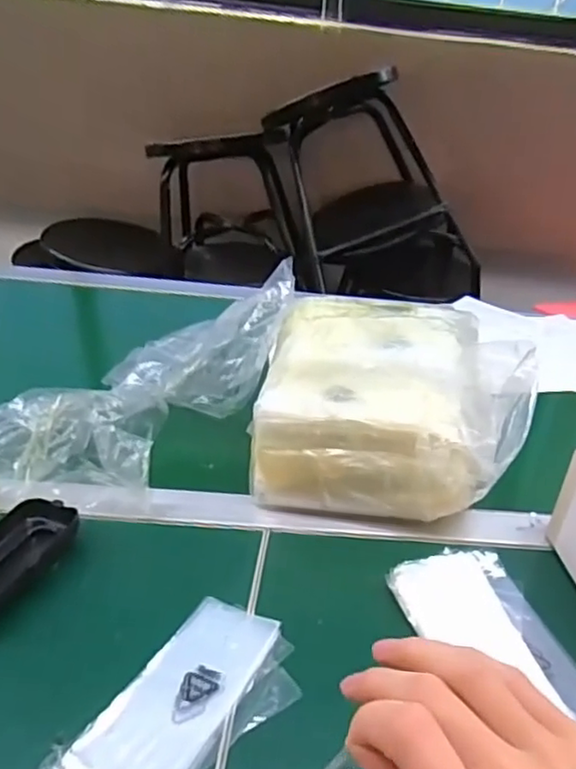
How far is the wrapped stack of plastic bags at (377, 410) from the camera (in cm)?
61.4
